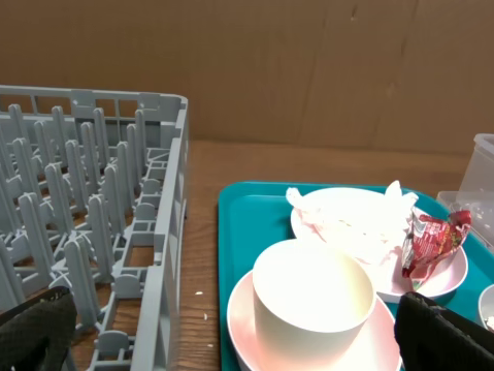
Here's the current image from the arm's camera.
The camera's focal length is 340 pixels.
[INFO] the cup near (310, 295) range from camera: 0.215 metres
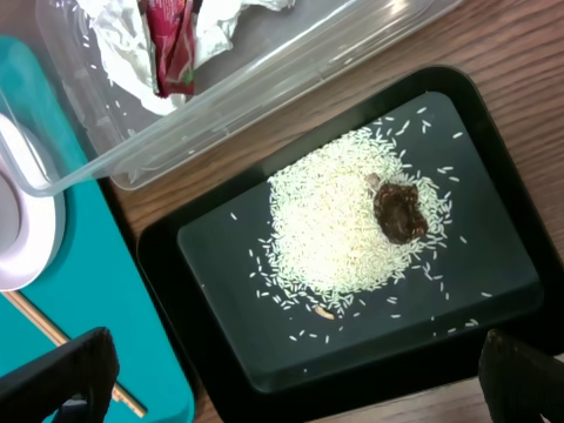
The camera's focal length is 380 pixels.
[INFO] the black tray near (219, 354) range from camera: 0.333 metres
